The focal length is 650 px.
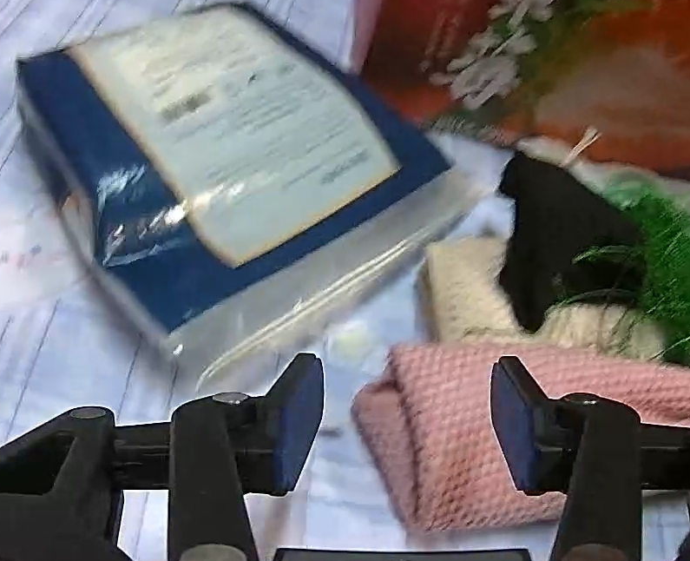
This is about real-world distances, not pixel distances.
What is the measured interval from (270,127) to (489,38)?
0.358ft

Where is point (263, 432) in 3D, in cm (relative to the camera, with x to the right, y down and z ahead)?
(-1.3, 2.4, 10.0)

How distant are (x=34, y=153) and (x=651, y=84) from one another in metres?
0.293

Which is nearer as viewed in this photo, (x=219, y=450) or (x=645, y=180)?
(x=219, y=450)

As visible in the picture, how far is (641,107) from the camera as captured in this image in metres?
0.299

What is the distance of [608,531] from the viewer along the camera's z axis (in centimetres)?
6.6

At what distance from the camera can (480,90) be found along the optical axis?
0.301 m

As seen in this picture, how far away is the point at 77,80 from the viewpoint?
9.24 inches

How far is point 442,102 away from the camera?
0.309 meters

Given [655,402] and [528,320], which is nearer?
[655,402]

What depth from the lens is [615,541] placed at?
64 mm

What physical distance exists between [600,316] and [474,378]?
0.064 metres

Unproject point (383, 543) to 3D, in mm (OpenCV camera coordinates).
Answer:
(11, 87, 203)

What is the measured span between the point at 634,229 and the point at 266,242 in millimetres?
136

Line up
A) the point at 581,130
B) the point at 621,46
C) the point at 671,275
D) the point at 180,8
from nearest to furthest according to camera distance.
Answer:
the point at 671,275, the point at 621,46, the point at 581,130, the point at 180,8

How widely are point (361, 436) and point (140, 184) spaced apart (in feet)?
0.387

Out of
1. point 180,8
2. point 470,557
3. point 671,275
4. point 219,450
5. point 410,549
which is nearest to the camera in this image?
point 470,557

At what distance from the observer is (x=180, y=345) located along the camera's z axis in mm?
200

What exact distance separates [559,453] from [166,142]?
188 mm

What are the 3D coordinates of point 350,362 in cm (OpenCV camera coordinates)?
(0.2, 3.0, 24.1)

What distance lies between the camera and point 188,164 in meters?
0.233

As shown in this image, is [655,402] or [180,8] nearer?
[655,402]

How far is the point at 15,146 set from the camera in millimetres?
264
